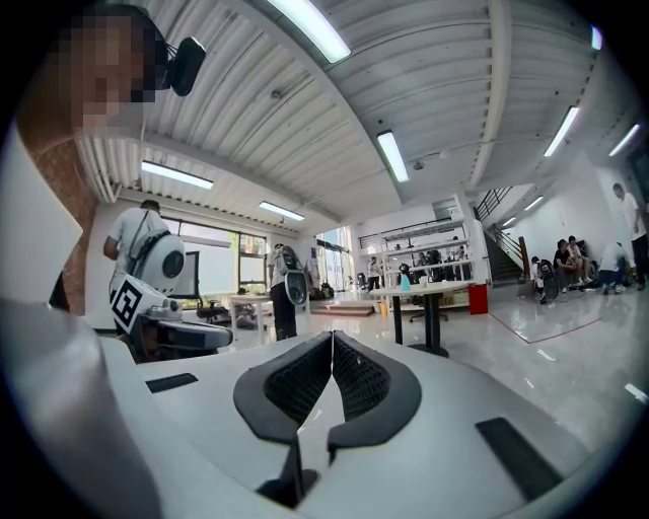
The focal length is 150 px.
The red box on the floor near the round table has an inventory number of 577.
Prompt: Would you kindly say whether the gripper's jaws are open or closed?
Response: Nearly closed

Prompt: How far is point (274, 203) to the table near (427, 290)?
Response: 3.75m.

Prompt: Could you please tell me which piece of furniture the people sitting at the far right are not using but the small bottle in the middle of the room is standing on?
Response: A round table

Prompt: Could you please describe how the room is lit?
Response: Brightly, by ceiling tube lights and windows

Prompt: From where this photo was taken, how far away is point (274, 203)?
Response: 3.63m.

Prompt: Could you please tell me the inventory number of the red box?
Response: 577

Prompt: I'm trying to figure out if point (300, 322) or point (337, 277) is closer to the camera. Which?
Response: Point (300, 322).

